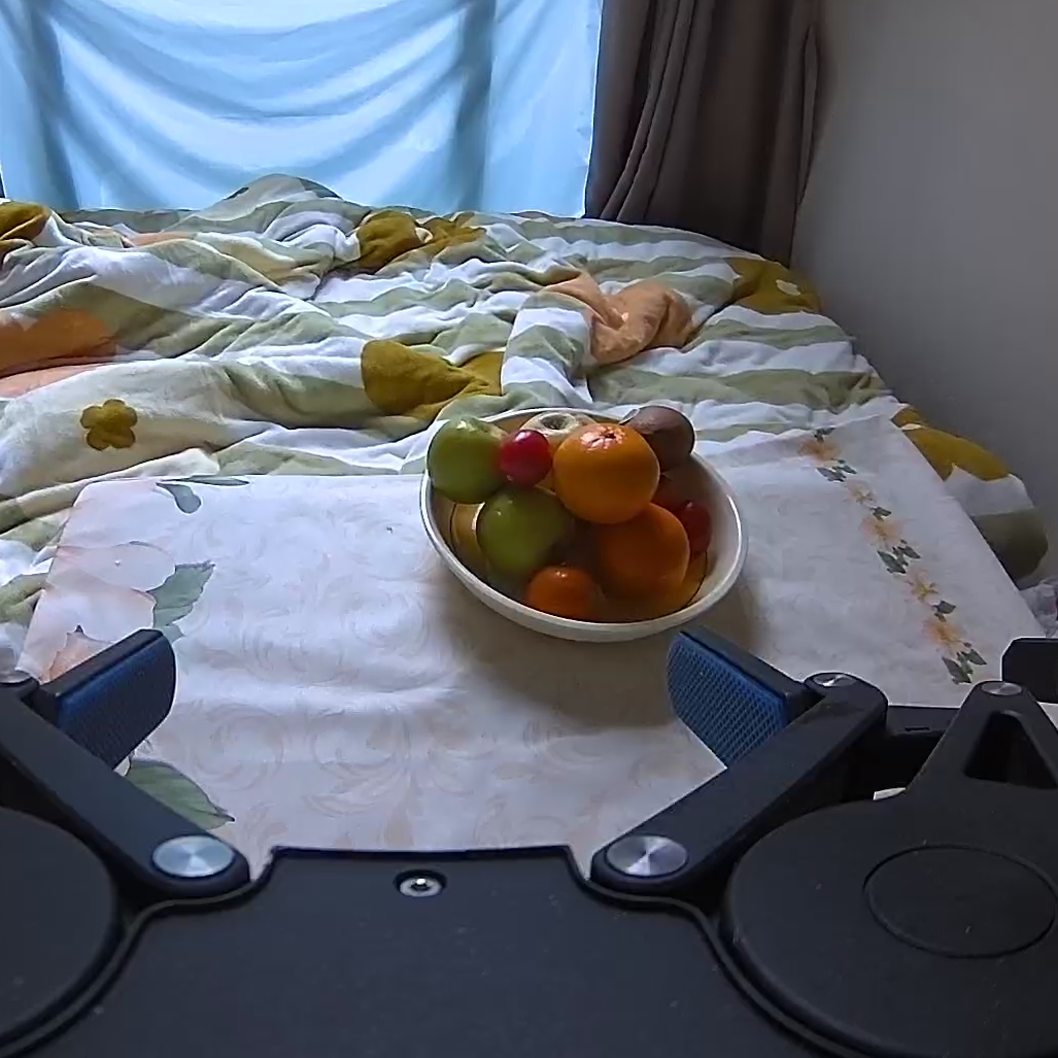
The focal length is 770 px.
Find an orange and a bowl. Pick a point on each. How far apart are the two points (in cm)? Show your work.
Orange: pixel (605, 469), depth ≈ 37.8 cm
Bowl: pixel (725, 552), depth ≈ 42.0 cm
Difference in the image plane ≈ 9.8 cm
Depth difference = 42.0 − 37.8 = 4.2 cm
Straight-line distance = √(difference in the image plane² + depth difference²) = √(9.8² + 4.2²) = 10.7 cm
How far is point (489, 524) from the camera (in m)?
0.40
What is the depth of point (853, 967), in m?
0.04
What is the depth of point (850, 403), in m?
0.90
